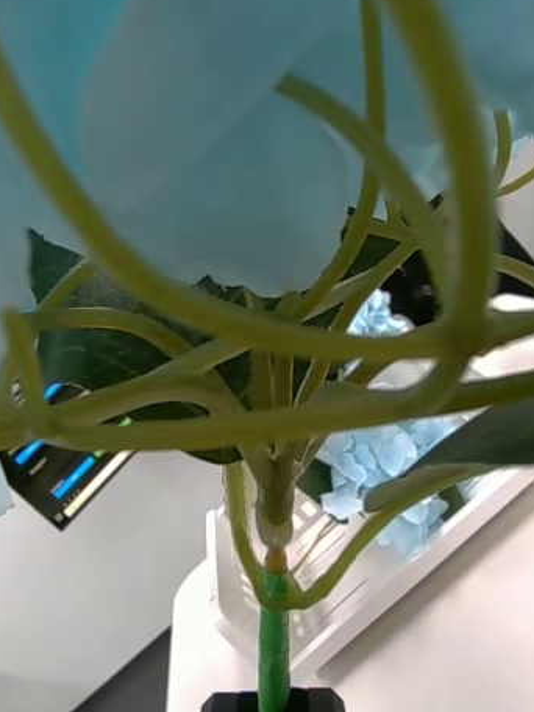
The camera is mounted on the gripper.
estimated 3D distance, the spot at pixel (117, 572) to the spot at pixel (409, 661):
225.6 cm.
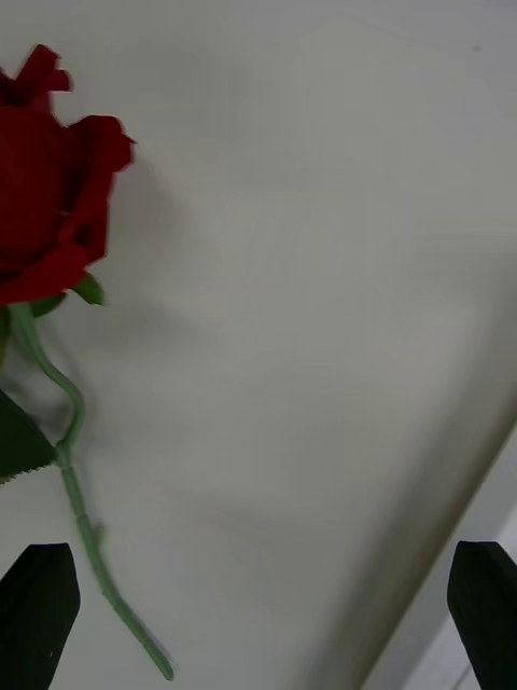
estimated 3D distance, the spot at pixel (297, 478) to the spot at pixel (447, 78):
18.3 cm.
